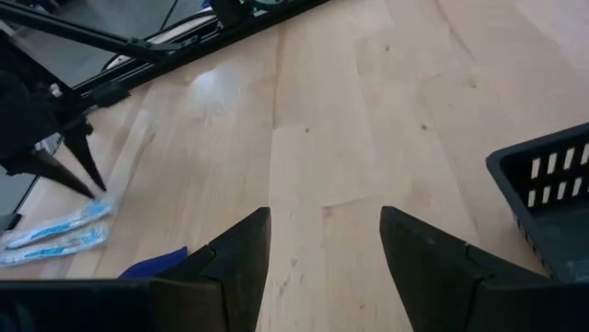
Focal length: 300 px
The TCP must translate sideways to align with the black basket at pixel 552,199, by 5 inches to the right.
